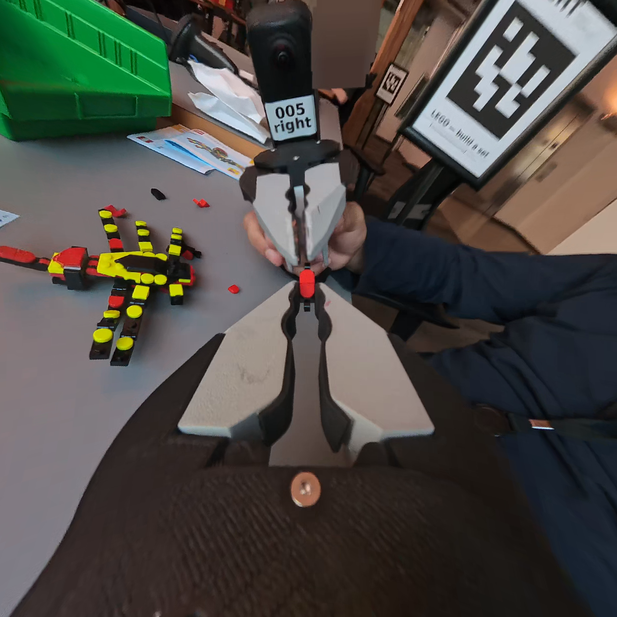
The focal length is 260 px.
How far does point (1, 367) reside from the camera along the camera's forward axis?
133 millimetres

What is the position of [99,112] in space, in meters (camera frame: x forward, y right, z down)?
(0.286, -0.231, -0.217)

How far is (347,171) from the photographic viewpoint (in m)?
0.179

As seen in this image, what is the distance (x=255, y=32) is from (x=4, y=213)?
0.727ft

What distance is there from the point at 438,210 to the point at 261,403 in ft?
17.978

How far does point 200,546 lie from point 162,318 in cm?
17.3

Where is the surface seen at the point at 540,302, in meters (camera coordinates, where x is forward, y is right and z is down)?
(0.368, 0.330, -0.009)

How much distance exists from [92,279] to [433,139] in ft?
2.292

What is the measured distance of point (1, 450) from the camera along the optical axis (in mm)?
114

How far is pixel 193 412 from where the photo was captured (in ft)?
0.222

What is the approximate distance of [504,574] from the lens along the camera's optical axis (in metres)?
0.040

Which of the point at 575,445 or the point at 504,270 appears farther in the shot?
the point at 504,270

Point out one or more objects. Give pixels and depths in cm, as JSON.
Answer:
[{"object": "grey table", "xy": [67, 417], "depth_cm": 13.0}]

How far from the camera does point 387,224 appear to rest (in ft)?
1.154

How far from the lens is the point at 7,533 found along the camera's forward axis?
100mm

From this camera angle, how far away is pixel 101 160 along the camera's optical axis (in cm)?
28.5

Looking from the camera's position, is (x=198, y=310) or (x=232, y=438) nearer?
(x=232, y=438)

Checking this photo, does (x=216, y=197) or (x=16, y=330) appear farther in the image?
(x=216, y=197)
